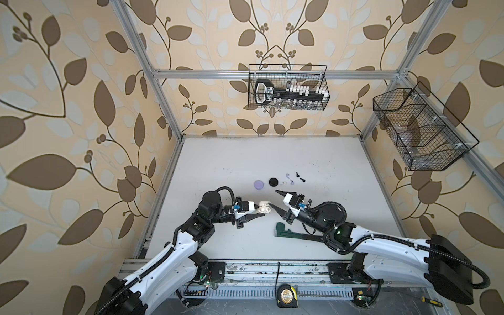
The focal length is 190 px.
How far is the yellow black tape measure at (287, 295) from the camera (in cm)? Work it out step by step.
True size ≈ 7.3 cm
Edge pixels: (277, 295), (297, 295)
Size in pixels = 297 - 277 = 20 px
Depth = focal length · true size / size in pixels = 190 · 7.3 / 20 = 69.3 cm
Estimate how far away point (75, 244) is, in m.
0.579
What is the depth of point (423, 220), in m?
0.812
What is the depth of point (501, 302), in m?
0.548
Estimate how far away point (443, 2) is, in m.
0.707
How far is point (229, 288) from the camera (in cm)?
71.8
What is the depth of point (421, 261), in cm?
43.6
